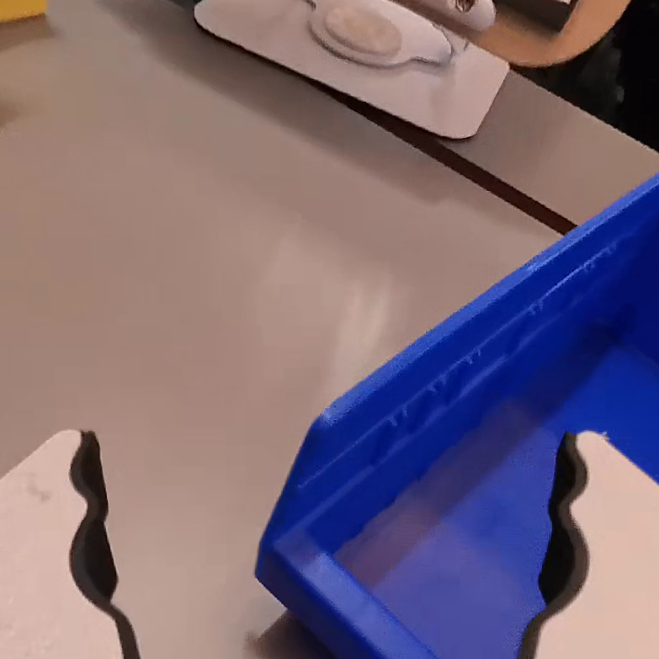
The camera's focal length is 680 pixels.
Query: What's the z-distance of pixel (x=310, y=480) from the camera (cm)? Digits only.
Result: 20.4
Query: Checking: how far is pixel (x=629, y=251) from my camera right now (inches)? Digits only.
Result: 14.4
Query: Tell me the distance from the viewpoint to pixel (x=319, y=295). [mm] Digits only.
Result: 380
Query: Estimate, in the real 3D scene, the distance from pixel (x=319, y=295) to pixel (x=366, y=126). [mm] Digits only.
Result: 181
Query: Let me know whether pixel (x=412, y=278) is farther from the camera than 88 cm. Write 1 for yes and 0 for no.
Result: 0
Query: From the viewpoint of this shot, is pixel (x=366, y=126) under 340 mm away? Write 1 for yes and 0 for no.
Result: 0
